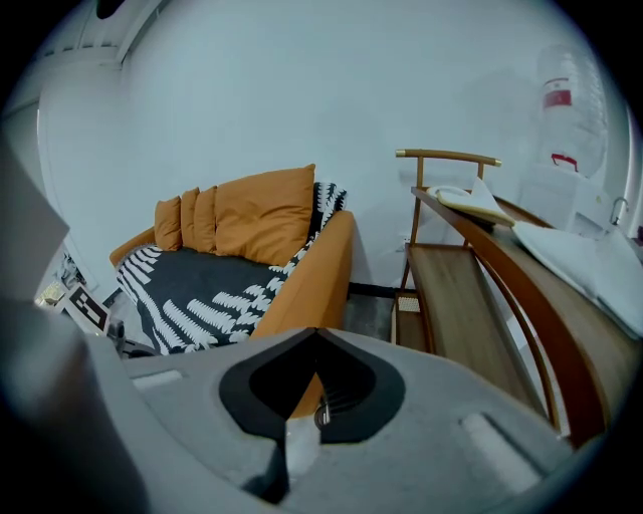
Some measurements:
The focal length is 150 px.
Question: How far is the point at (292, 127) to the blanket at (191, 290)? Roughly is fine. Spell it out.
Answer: Seventy-five centimetres.

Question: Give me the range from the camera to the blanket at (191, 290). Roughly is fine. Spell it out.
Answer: Forty-seven centimetres.

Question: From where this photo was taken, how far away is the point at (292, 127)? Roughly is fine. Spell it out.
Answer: Fifty-one centimetres.

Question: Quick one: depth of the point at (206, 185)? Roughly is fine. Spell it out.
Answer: Seventy-four centimetres.

